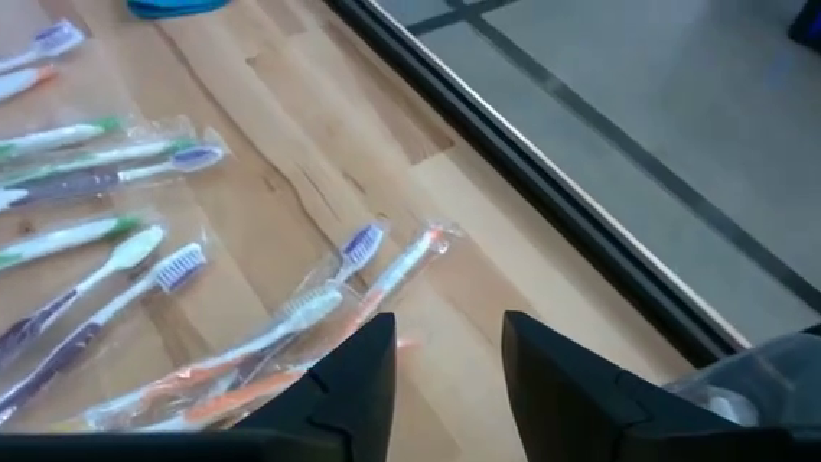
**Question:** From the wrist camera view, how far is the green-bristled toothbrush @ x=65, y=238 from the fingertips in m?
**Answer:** Roughly 0.269 metres

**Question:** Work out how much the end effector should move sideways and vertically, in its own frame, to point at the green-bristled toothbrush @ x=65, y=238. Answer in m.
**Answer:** 0.214 metres to the left, 0.029 metres down

